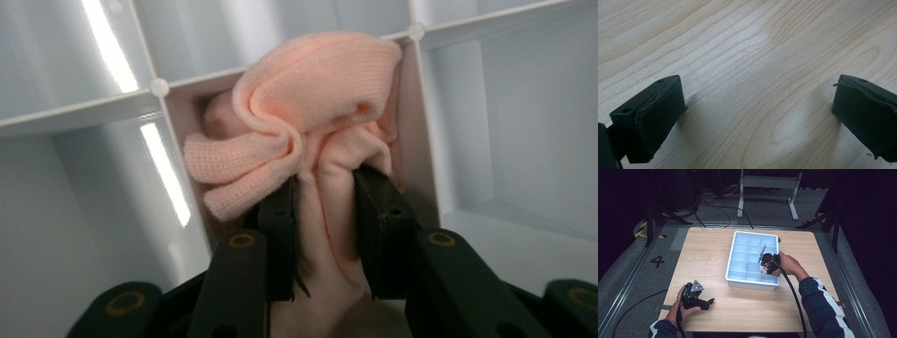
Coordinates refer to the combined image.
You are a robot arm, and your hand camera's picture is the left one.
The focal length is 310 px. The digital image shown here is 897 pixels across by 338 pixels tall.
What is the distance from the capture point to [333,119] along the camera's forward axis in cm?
6.5

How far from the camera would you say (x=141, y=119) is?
114mm

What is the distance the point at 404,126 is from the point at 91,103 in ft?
0.246

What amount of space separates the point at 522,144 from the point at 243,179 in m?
0.113

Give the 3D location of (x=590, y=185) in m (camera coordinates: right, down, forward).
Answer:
(0.095, 0.005, 0.099)

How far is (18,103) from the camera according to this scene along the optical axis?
0.109 meters

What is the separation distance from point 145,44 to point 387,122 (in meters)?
0.091

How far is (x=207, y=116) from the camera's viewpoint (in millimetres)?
82

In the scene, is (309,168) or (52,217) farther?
(52,217)

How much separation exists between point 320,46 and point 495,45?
94 millimetres

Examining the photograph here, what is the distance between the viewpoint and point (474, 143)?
0.134 m

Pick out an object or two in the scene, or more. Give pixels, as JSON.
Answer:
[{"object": "pink knitted cloth", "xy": [310, 134]}]

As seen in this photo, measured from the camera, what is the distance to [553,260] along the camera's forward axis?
98mm

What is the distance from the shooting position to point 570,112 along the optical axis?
9.9 cm

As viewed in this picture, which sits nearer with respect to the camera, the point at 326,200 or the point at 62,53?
the point at 326,200

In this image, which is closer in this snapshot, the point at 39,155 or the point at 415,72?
the point at 415,72

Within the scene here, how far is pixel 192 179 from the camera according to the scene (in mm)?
71

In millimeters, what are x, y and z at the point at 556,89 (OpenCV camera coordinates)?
(86, -26, 101)
